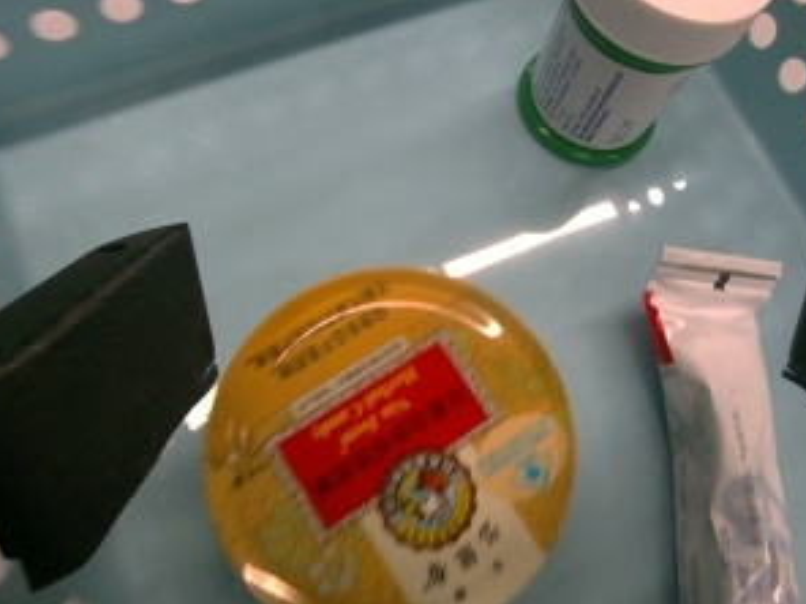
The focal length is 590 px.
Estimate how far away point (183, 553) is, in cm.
12.4
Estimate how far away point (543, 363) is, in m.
0.120
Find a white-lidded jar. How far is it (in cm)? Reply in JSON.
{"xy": [641, 25], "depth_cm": 11.3}
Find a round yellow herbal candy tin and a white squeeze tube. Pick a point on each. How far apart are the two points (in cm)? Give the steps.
Round yellow herbal candy tin: pixel (390, 458), depth ~ 11.1 cm
White squeeze tube: pixel (706, 295), depth ~ 13.7 cm
Difference across the image ~ 7.7 cm
Depth difference = 13.7 - 11.1 = 2.6 cm
Straight-line distance = sqrt(difference across the image**2 + depth difference**2) = sqrt(7.7**2 + 2.6**2) = 8.1 cm
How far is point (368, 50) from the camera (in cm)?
16.3
